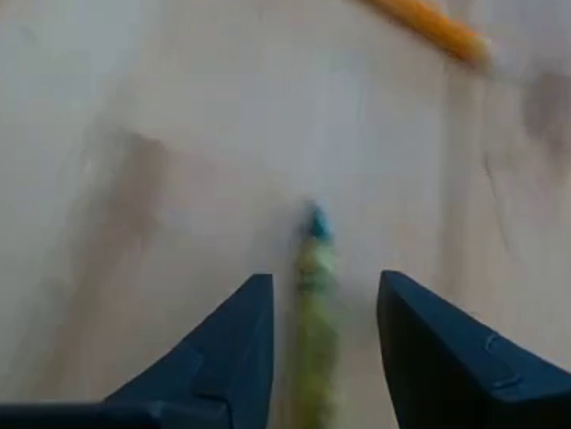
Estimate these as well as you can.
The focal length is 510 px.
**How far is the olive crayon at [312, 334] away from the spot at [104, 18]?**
3.9 in

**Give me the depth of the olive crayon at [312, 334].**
4.4 in

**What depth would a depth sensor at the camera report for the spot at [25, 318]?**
4.1 in

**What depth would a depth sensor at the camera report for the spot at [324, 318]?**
4.4 in

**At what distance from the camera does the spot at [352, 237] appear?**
4.8 in

